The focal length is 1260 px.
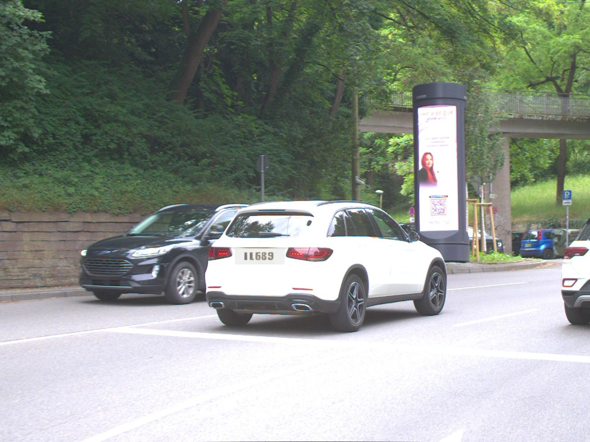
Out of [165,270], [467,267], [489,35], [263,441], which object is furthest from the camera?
[489,35]

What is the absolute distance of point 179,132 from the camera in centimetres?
2994

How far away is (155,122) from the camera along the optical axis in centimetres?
2943

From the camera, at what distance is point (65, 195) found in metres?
26.2

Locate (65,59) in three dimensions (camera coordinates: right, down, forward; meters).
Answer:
(-5.40, -3.76, 29.71)

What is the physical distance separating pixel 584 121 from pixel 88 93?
40505 mm

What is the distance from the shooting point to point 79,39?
31237 mm

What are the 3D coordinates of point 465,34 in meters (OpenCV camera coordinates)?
(4.69, -5.08, 34.67)

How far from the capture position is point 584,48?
65154 mm

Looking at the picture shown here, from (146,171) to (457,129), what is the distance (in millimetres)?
8922

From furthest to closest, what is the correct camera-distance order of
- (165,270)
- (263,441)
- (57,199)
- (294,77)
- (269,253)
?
(294,77)
(57,199)
(165,270)
(269,253)
(263,441)

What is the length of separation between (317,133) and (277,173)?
13.3 feet

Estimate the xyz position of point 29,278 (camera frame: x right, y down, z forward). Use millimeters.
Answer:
(-5267, 1135, 25070)

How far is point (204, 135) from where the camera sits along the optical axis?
30.8 m

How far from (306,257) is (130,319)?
360 centimetres

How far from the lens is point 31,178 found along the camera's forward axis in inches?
1025

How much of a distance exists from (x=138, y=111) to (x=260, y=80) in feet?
25.3

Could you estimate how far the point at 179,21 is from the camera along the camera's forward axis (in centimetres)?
3887

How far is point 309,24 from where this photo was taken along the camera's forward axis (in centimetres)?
3958

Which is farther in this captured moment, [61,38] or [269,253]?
[61,38]

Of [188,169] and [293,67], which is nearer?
[188,169]

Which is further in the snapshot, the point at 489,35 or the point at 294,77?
the point at 294,77

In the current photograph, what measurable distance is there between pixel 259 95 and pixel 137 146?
7.97 metres
